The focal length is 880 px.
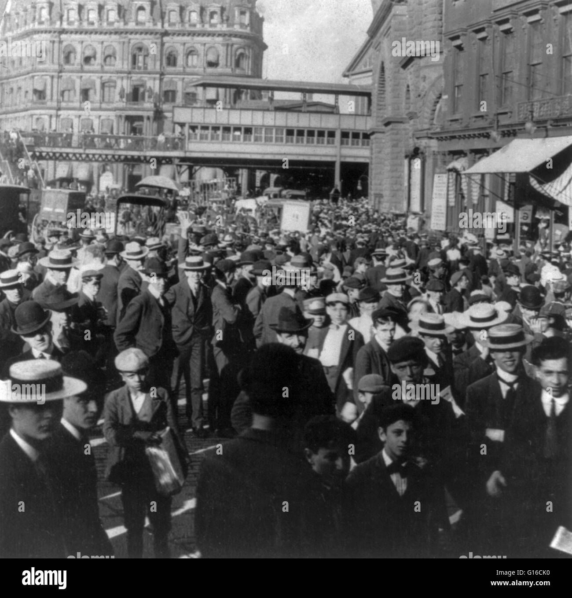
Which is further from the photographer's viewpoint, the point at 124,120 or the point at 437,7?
the point at 124,120

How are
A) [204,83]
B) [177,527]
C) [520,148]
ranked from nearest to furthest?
[177,527] < [520,148] < [204,83]

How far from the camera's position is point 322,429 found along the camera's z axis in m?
4.30

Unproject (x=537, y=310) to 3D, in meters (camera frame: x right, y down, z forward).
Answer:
(2.36, 0.11, 8.31)

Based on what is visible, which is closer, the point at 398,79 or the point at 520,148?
the point at 520,148

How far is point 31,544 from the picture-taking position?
467 cm

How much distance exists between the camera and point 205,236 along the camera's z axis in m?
14.6

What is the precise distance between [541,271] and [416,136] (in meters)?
21.1

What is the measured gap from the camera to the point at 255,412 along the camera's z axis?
4004 mm

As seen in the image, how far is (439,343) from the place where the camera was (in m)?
6.90

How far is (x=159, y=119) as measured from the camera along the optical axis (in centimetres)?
5209

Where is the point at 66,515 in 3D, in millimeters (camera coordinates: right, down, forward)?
(-1159, 1144, 4664)

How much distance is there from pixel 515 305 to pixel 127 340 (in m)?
4.22

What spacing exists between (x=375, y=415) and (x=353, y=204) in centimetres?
2065

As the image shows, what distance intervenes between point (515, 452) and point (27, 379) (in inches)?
116

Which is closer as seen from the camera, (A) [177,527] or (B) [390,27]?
(A) [177,527]

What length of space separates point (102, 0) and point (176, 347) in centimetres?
864

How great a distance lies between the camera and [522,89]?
78.0 ft

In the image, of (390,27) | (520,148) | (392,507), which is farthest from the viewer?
(390,27)

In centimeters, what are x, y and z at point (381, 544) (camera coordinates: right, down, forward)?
(52, 133, 479)

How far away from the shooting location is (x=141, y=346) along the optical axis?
796 centimetres

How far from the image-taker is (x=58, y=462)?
4.61 meters

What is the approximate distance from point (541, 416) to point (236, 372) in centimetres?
378
